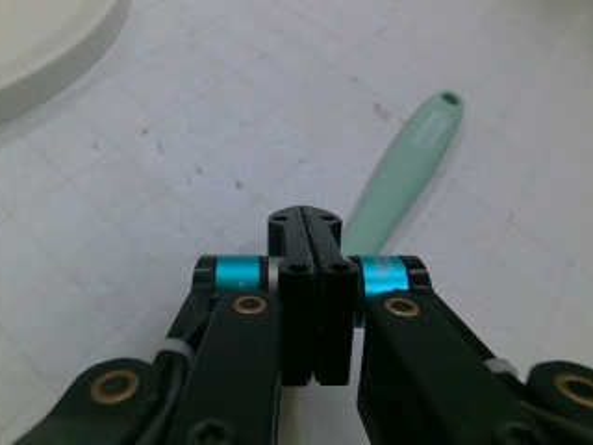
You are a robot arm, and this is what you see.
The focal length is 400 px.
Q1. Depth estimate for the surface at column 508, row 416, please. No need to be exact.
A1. approximately 2 inches

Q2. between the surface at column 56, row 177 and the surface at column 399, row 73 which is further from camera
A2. the surface at column 399, row 73

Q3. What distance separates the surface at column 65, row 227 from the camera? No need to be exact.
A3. approximately 4 inches

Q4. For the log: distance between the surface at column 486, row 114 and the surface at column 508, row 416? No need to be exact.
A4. approximately 6 inches

